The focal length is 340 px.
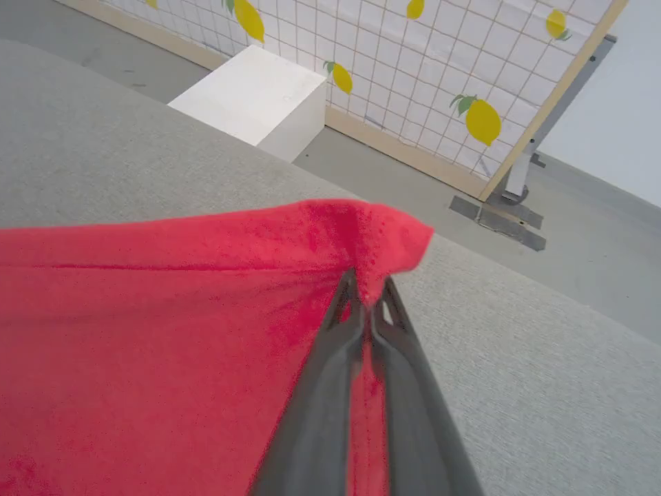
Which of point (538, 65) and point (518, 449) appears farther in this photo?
point (538, 65)

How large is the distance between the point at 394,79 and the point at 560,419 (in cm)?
69.3

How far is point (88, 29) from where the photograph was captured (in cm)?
110.6

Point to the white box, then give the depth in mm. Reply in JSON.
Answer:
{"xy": [257, 100], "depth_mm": 763}

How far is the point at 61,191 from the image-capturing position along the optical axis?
1.084 ft

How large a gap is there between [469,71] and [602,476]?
65.4cm

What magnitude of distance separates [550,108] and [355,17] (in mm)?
420

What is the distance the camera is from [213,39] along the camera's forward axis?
36.30 inches

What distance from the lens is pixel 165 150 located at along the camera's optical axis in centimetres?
37.5

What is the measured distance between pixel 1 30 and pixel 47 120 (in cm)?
117.1

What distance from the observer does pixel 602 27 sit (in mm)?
481

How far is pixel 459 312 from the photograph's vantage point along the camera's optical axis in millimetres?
307

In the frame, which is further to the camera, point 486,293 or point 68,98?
point 68,98

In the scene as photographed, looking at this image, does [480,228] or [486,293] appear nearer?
[486,293]

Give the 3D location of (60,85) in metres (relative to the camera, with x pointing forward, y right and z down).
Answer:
(0.419, -0.325, -0.196)

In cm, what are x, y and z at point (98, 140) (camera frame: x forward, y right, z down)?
(37.2, -24.6, -11.5)

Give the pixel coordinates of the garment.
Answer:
[120,331]

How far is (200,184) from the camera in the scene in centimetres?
35.4

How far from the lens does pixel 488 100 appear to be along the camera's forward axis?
0.657m
